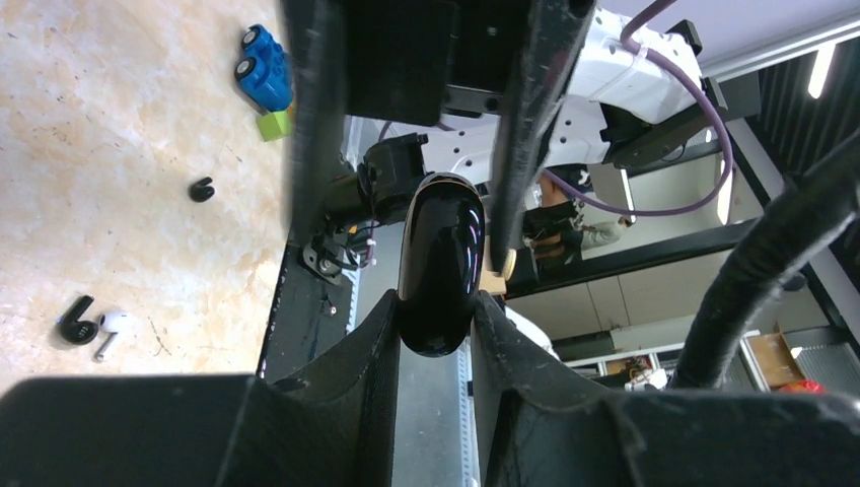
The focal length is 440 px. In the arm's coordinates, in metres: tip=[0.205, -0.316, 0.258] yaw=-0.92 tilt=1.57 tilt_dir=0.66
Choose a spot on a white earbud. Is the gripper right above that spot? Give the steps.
White earbud: pixel (115, 322)
Spot straight below the gripper: (33, 415)
Offset right in the picture ~ 0.008 m
Offset up in the picture ~ 0.059 m
Picture right, in the arm's axes = (cos(yaw), sin(yaw)) = (cos(-0.92), sin(-0.92)) = (0.606, -0.796)
Picture up, in the arm's axes = (-sin(yaw), cos(yaw)) = (0.796, 0.606)
Move = offset right * picture right + offset up * picture up = 0.008 * (0.606, -0.796) + 0.059 * (0.796, 0.606) = (0.052, 0.029) m
Goal = tip + move = (0.205, -0.316) + (0.052, 0.029) = (0.257, -0.287) m
Length of the move = sqrt(0.052**2 + 0.029**2) = 0.060 m
Lined up (within 0.02 m)? 0.060 >= 0.02, so no
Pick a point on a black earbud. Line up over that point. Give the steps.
Black earbud: pixel (79, 332)
Spot straight below the gripper: (33, 415)
Offset right in the picture ~ -0.005 m (measured in the arm's xy plane; from this camera angle, the point appears right of the landing spot)
Offset up in the picture ~ 0.046 m
Picture right, in the arm's axes = (cos(yaw), sin(yaw)) = (cos(-0.92), sin(-0.92)) = (0.606, -0.796)
Picture up, in the arm's axes = (-sin(yaw), cos(yaw)) = (0.796, 0.606)
Move = offset right * picture right + offset up * picture up = -0.005 * (0.606, -0.796) + 0.046 * (0.796, 0.606) = (0.034, 0.032) m
Goal = tip + move = (0.205, -0.316) + (0.034, 0.032) = (0.239, -0.284) m
Length of the move = sqrt(0.034**2 + 0.032**2) = 0.047 m
Lined up before the move (within 0.02 m)? 0.047 >= 0.02, so no
